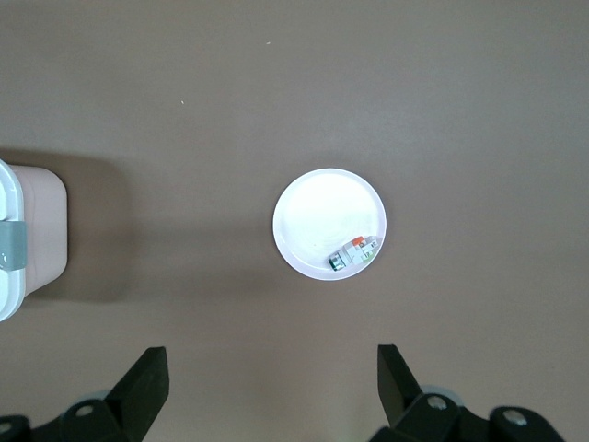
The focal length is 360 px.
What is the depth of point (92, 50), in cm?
57.4
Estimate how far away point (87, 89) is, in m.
0.583
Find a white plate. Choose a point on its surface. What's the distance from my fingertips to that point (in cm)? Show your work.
Where the fingertips would meet: pixel (273, 352), depth ≈ 16.4 cm
White plate: pixel (328, 207), depth ≈ 59.0 cm
Forward = object depth - fingertip depth = 59.0 - 16.4 = 42.6 cm
Right of the fingertips ≈ 6.3 cm
Down from the fingertips ≈ -8.4 cm
Total distance = √(forward² + right² + down²) = √(42.6² + 6.3² + (-8.4)²) = 43.9 cm
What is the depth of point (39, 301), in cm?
63.6
